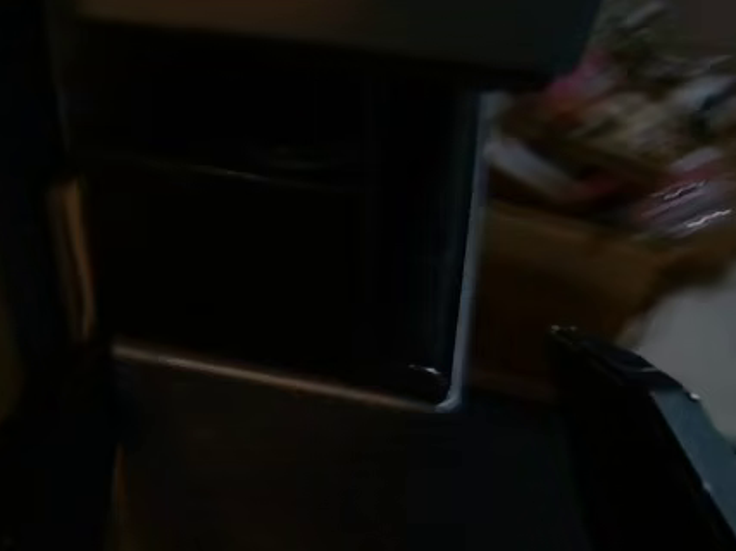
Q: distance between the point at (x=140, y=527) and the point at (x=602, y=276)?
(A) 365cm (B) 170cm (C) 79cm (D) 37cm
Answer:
C
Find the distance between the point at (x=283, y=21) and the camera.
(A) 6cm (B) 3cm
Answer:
A
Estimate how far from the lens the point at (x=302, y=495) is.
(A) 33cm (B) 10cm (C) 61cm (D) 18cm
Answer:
B
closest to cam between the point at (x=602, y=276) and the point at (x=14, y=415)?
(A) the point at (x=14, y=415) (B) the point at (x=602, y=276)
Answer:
A
